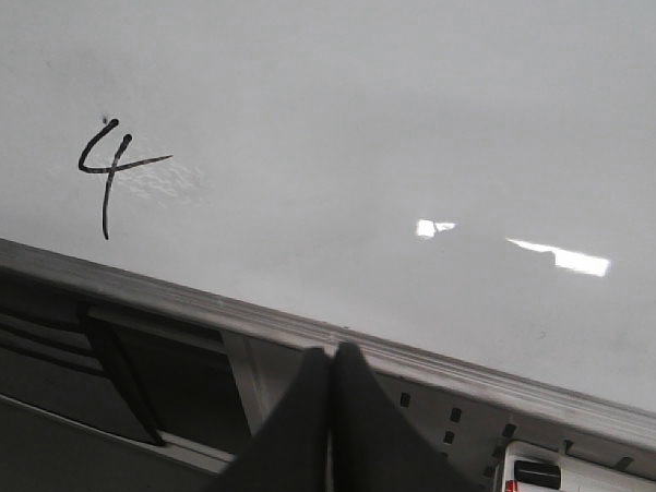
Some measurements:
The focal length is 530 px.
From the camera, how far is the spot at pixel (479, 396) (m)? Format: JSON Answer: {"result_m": 0.290}
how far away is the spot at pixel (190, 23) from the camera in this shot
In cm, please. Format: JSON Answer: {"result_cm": 31.4}
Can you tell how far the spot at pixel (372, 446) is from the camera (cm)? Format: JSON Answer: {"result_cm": 7.6}
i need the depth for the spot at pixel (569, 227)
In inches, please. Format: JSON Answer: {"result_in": 10.7}
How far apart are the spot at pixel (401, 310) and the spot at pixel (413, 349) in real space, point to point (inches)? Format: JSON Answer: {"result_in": 0.9}
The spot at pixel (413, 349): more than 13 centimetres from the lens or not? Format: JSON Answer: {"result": true}
